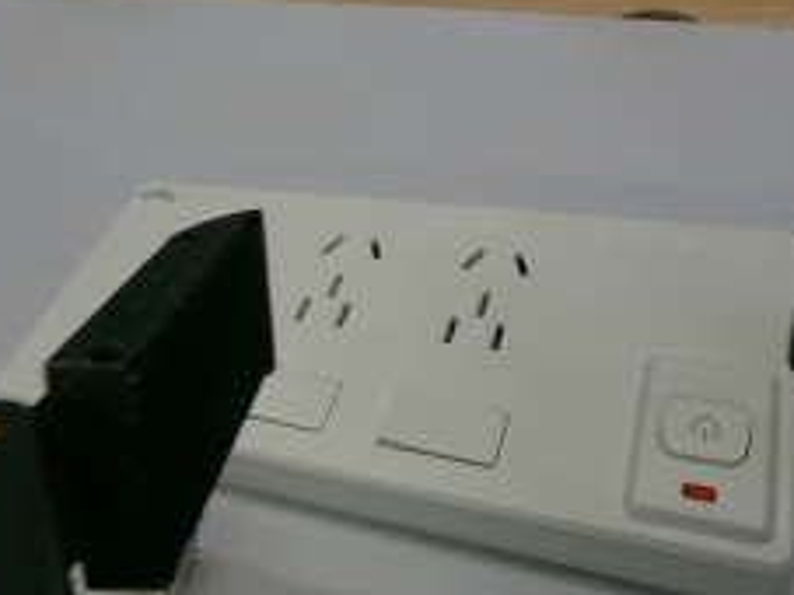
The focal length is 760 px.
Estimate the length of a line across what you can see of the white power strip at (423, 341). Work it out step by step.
Real span ≈ 8.6 cm
Opposite edges: (386, 519), (452, 207)
Span in the image = √((452 - 386)² + (519 - 207)²) = 319 px
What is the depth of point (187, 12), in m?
0.400
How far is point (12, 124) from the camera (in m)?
0.360
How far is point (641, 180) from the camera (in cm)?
25.1
